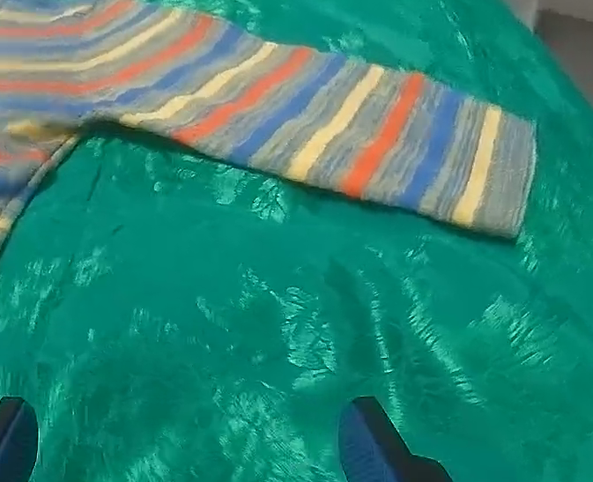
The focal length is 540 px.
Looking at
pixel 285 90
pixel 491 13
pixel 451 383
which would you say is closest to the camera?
pixel 451 383

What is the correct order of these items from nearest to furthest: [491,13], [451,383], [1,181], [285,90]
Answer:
[451,383] → [1,181] → [285,90] → [491,13]

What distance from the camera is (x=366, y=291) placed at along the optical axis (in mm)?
211

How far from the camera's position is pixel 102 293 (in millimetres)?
197

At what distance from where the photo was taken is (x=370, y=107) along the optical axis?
0.948 feet

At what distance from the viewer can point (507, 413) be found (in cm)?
17.6

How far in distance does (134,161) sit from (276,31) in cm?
15.1

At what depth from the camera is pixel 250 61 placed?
319mm

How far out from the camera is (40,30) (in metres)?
0.341

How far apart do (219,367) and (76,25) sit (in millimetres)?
293

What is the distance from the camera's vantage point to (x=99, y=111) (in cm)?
27.9

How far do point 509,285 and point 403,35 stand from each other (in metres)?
0.203

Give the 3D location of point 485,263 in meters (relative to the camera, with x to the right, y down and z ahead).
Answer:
(0.080, 0.008, 0.221)

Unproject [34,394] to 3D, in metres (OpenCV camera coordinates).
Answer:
(-0.088, 0.053, 0.166)

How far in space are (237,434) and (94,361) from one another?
0.057 metres

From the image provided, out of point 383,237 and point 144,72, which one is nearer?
point 383,237

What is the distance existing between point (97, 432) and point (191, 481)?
0.035 meters

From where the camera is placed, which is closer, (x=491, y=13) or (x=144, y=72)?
(x=144, y=72)

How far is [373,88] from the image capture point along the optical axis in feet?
0.990

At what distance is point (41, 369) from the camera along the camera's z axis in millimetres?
172

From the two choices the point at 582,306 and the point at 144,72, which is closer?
the point at 582,306

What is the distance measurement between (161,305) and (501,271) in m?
0.139

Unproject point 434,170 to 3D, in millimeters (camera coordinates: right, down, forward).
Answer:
(68, -34, 259)
